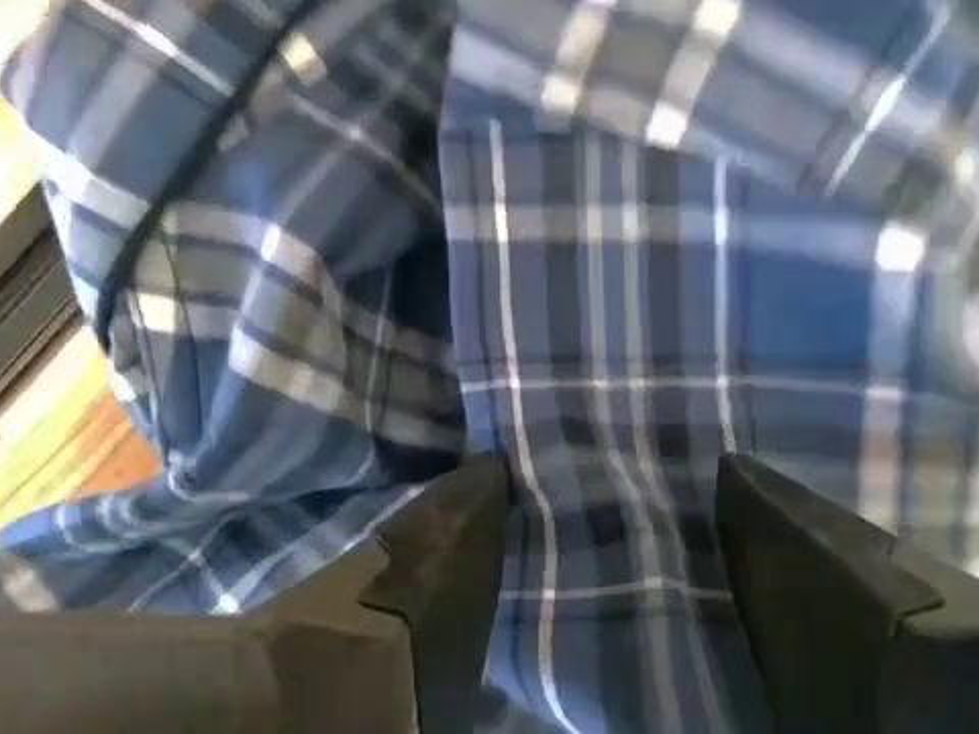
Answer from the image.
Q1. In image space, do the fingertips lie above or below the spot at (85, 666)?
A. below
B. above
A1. B

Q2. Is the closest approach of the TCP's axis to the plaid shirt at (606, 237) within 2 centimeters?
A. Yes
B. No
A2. B

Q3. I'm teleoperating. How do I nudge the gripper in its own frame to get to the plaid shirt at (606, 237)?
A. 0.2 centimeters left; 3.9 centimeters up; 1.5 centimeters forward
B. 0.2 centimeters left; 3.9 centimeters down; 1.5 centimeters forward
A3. A

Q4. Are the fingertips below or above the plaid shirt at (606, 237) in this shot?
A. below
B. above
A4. A

